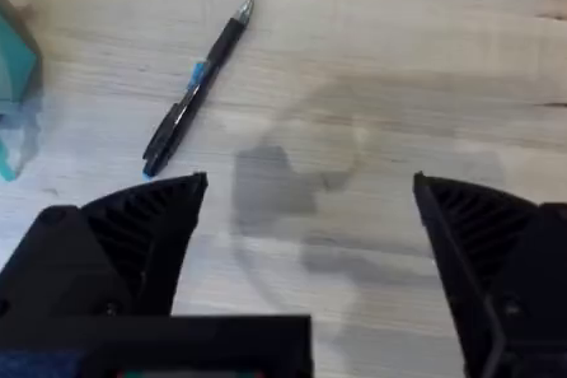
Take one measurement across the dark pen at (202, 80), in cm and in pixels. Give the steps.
Physical size ≈ 14.5 cm
Endpoints: (144, 173), (253, 1)
Size in the image = √((253 - 144)² + (173 - 1)²) = 204 px
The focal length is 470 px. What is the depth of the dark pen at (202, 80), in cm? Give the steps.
Depth = focal length × physical size / size in the image = 470 × 14.5 / 204 = 33.4 cm
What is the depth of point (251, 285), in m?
0.343
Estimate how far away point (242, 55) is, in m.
0.333
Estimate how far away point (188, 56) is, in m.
0.334
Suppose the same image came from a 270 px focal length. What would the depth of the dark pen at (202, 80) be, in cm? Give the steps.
Depth = focal length × physical size / size in the image = 270 × 14.5 / 204 = 19.2 cm
